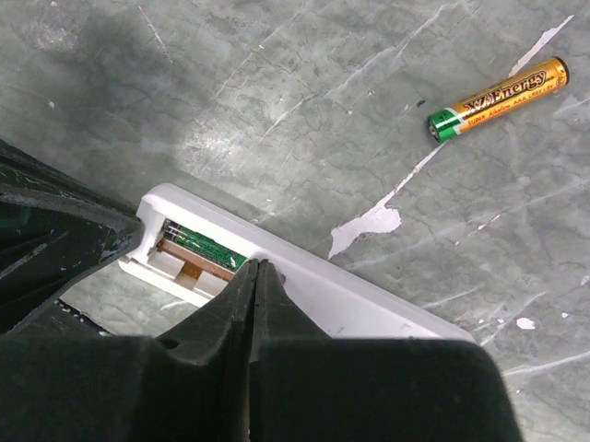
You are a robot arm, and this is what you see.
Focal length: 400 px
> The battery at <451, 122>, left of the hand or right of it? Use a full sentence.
From the hand's current position, the battery at <451, 122> is to the right.
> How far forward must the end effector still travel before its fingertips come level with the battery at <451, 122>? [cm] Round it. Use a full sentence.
The forward offset of the battery at <451, 122> from the gripper's fingertips along the tool axis is 3 cm.
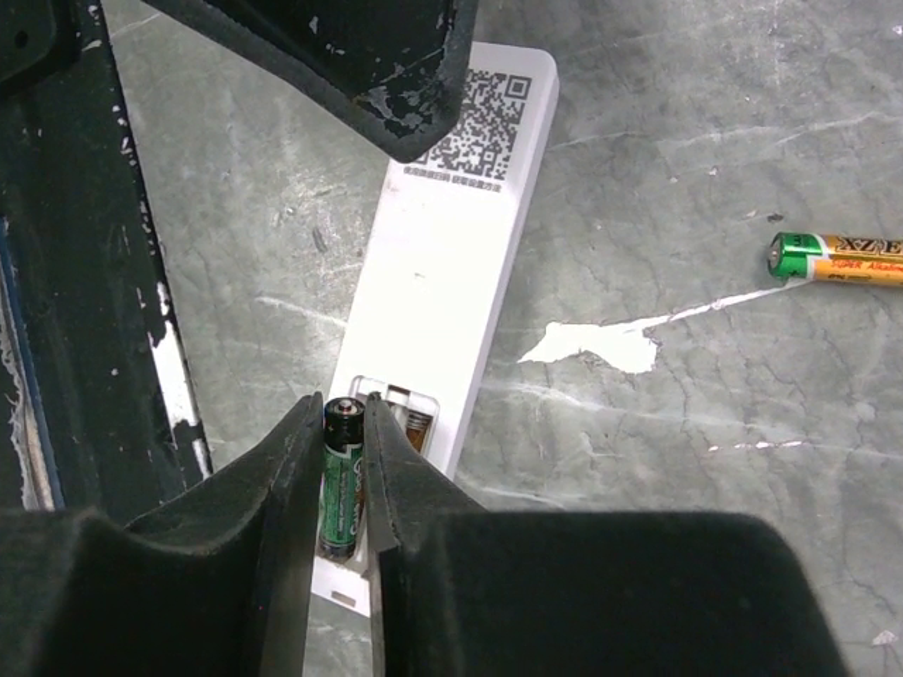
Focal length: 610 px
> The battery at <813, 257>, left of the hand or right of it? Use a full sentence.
From the hand's current position, the battery at <813, 257> is to the right.
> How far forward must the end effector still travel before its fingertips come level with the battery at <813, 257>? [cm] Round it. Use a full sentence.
The forward offset of the battery at <813, 257> from the gripper's fingertips along the tool axis is 2 cm.
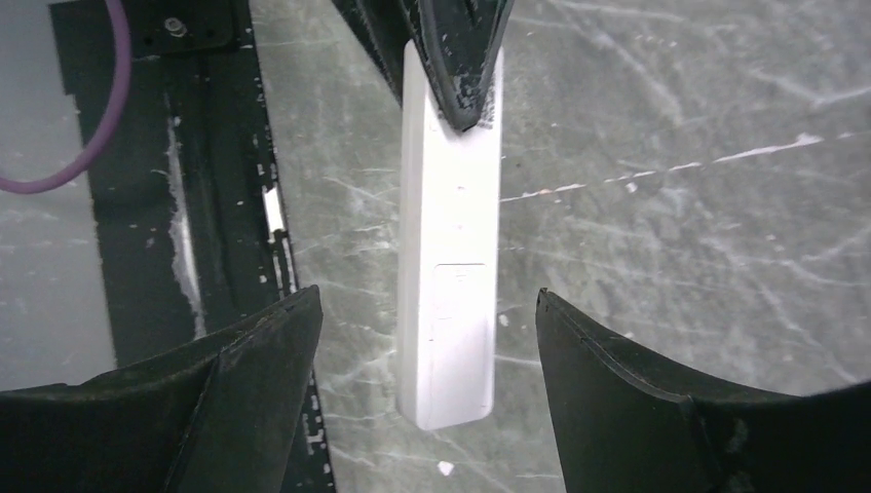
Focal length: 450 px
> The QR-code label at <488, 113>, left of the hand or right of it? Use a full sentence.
From the hand's current position, the QR-code label at <488, 113> is to the right.
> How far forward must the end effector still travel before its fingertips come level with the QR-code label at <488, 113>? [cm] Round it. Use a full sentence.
The forward offset of the QR-code label at <488, 113> from the gripper's fingertips along the tool axis is 7 cm.
